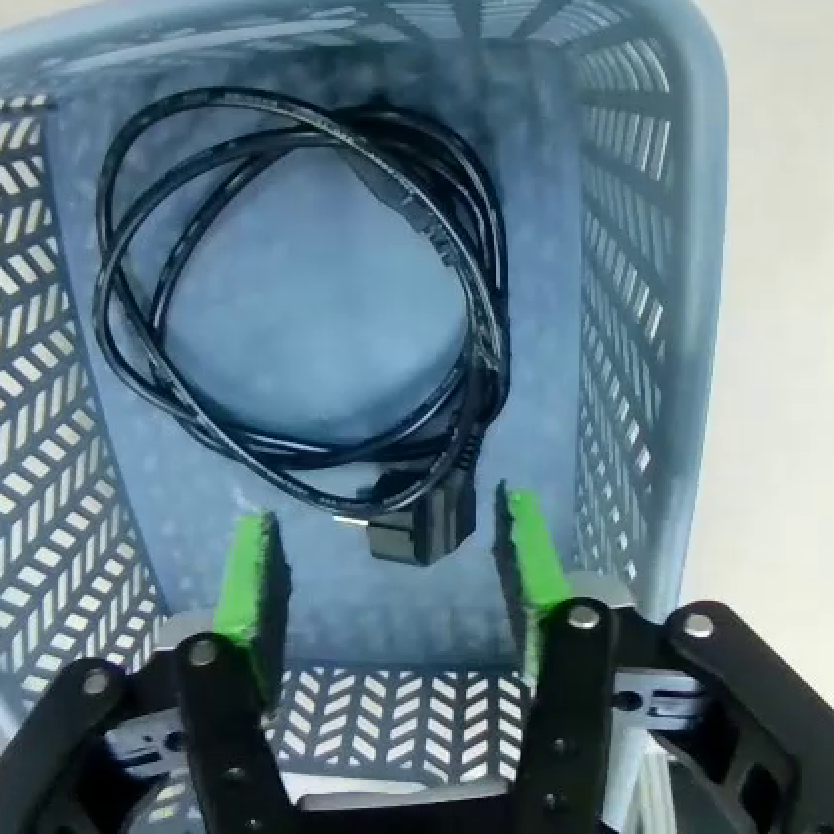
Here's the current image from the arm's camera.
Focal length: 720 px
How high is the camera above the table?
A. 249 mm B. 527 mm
A
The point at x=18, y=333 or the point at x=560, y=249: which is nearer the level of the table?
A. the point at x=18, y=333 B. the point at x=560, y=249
B
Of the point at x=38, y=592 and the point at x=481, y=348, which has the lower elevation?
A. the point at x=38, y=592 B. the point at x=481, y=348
B
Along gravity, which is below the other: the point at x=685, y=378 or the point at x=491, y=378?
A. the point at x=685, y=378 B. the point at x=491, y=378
B
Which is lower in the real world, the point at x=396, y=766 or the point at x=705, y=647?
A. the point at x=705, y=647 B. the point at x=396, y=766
B
